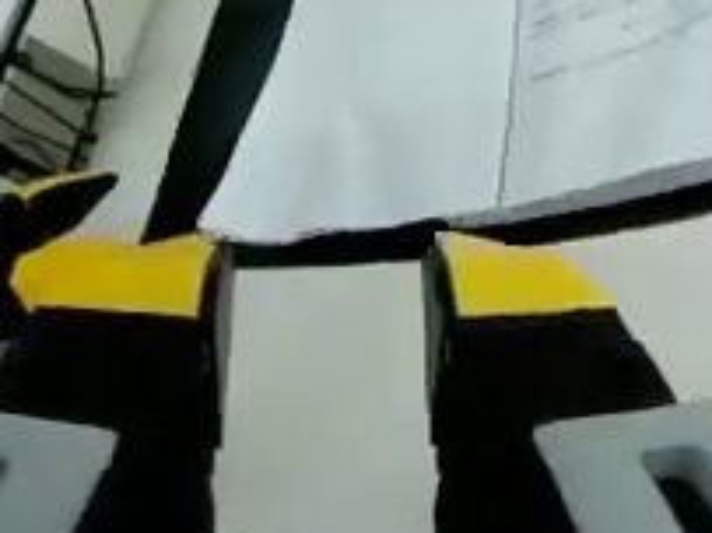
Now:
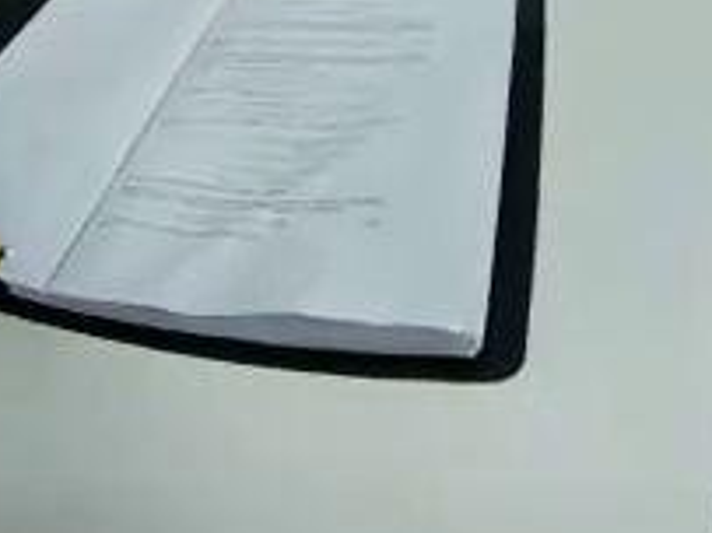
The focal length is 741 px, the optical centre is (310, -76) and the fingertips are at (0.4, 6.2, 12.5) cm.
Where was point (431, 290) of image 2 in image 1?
out of view
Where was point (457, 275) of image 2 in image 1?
out of view
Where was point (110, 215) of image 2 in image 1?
[536, 69]
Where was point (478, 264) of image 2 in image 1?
out of view
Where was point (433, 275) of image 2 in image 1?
out of view
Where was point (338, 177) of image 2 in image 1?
out of view
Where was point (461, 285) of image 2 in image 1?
out of view
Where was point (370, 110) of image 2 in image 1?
out of view
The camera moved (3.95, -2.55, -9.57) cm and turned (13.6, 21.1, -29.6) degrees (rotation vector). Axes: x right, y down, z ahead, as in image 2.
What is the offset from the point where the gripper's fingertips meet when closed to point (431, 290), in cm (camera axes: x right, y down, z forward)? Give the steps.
Same point in image 1: out of view, so can't triangulate
Depth by eye ≈ 23.9 cm
Right of the camera ≈ 4.3 cm
Down from the camera ≈ 13.1 cm
From the fingertips = (right, down, depth) - fingertips = (4.3, 13.1, 23.9) - (0.4, 6.2, 12.5) = (3.9, 6.9, 11.4) cm
Would closing now pinch that exact spot? no
